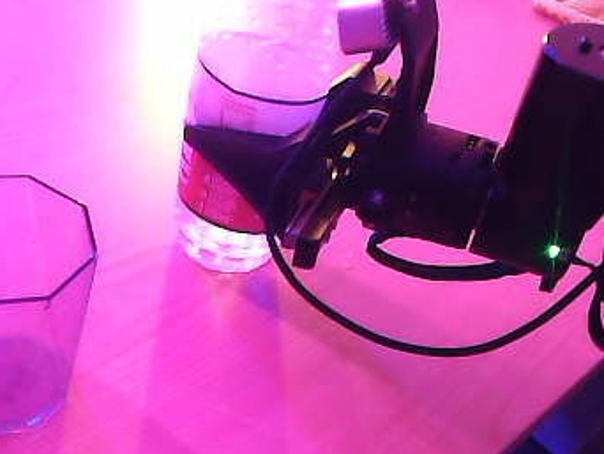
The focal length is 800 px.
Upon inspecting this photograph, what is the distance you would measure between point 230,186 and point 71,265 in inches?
4.32

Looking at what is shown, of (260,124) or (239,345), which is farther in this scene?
(239,345)

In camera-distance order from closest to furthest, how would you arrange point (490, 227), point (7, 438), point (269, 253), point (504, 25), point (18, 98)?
point (7, 438) < point (490, 227) < point (269, 253) < point (18, 98) < point (504, 25)

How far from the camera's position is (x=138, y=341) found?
1.413 feet

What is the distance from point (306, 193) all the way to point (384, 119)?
0.05 metres

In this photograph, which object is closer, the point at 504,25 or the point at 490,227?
the point at 490,227

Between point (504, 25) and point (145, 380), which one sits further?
point (504, 25)

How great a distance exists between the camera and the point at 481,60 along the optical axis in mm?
770

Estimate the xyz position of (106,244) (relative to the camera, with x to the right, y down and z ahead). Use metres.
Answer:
(-0.119, 0.010, 0.480)

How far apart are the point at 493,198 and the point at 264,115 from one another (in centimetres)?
11.8

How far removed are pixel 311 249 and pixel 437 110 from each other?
1.053 ft

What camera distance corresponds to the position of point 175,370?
0.42 m

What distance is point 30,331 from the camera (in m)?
0.32

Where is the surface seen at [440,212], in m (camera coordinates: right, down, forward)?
(0.067, -0.007, 0.404)

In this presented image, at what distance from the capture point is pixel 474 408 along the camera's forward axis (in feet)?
1.49

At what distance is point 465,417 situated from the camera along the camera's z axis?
44.8cm

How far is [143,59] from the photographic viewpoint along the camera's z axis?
2.112 feet

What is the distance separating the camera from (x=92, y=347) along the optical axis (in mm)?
420

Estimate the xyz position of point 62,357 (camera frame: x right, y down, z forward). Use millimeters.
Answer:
(-108, 59, 350)

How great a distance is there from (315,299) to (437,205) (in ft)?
0.37

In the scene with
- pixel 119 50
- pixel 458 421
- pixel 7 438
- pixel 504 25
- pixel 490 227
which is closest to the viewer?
pixel 7 438

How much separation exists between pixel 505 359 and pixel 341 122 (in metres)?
0.19

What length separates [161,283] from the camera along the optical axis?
18.38 inches
